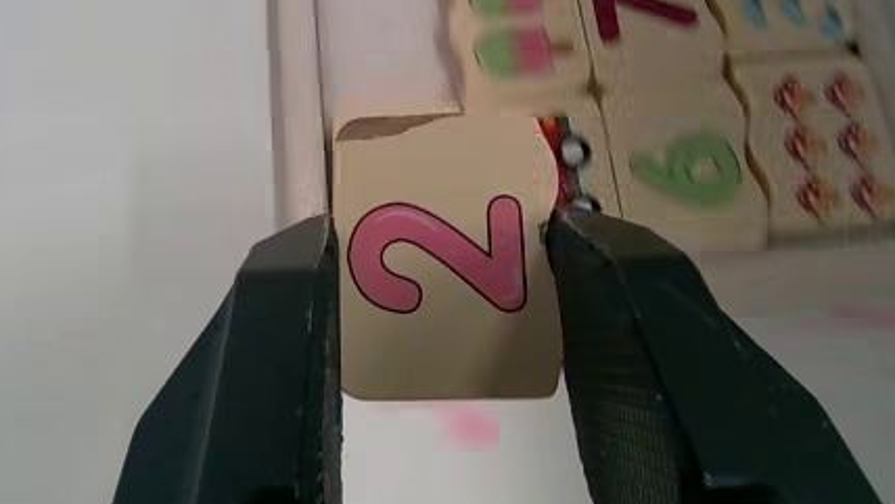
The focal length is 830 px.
| width (the ice-lolly picture tile seen at 818,134) | 0.028 metres. |
| distance camera to the ice-lolly picture tile seen at 818,134 | 0.165 metres. |
